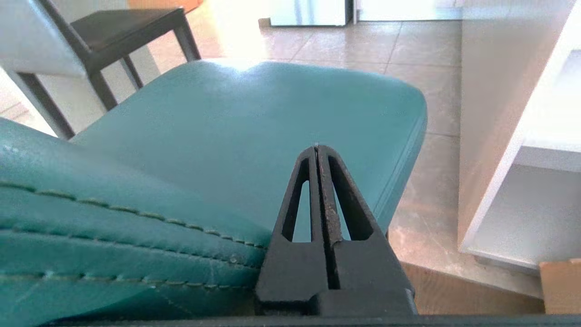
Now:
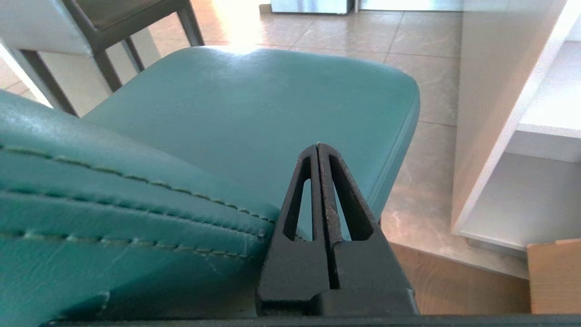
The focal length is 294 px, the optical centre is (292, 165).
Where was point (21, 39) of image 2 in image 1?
[17, 62]
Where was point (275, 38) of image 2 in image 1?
[274, 51]
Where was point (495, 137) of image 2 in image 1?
[501, 152]
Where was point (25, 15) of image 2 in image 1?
[20, 39]
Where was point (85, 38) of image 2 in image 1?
[79, 60]
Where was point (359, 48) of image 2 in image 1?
[359, 60]
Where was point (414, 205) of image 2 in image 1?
[418, 220]
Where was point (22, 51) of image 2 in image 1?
[19, 73]
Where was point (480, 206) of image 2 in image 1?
[488, 222]
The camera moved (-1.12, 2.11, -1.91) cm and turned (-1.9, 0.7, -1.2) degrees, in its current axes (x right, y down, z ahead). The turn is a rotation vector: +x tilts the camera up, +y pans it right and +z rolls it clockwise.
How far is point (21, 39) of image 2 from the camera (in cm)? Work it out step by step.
Match in image 1: (17, 62)
Lens distortion: small
With the camera's turn undone = (17, 62) rotated by (1.9, -0.7, 1.2) degrees = (9, 44)
Disparity in x = 9 - 21 = -12 px
Pixels from centre = 9 - 292 = -283 px
Depth = (focal length · move right - pixels from centre · move ahead) / disparity = (294 · (-1.12) - (-283) · (-1.91)) / (-12) = (-329.28 - 540.53) / (-12) = -869.81 / (-12) = 72.5 cm
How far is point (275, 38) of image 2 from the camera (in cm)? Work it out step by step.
Match in image 1: (274, 51)
Lens distortion: small
With the camera's turn undone = (274, 51) rotated by (1.9, -0.7, 1.2) degrees = (273, 39)
Disparity in x = 273 - 275 = -2 px, too small to triangulate
Depth ≈ 209.7 cm
